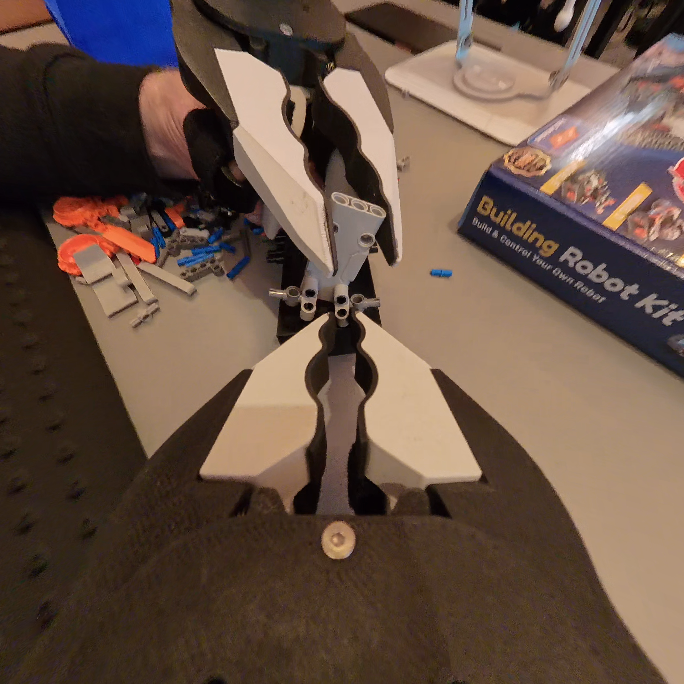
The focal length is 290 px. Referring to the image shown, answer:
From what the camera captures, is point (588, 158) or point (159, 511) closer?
point (159, 511)

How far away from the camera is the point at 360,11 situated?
48.1 centimetres

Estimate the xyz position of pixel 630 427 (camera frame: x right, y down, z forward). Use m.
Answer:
(0.177, 0.053, 0.177)

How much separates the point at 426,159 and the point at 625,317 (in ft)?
0.752

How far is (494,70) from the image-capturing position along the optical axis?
1.204ft

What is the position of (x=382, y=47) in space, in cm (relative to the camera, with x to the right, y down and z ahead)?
(5.9, -43.3, 42.2)

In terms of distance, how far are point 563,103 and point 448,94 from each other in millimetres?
135

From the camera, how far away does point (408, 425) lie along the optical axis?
0.075m

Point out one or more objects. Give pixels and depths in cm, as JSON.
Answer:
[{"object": "lone blue pin", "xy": [441, 273], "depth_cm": 22.7}, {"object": "dark blue kit box", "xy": [577, 240], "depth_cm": 18.4}, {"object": "table", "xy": [481, 370], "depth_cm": 19.5}, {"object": "grey brick assembly", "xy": [348, 240], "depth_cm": 12.1}]

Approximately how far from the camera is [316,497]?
16.3cm

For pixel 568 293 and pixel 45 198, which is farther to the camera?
pixel 45 198

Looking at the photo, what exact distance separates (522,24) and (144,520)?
8.644ft

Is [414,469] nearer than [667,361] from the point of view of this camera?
Yes

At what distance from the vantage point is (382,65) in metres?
0.397

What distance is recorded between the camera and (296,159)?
11.2 cm

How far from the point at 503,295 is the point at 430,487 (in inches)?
8.00

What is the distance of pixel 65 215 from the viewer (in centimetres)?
25.0

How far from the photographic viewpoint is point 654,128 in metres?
0.214
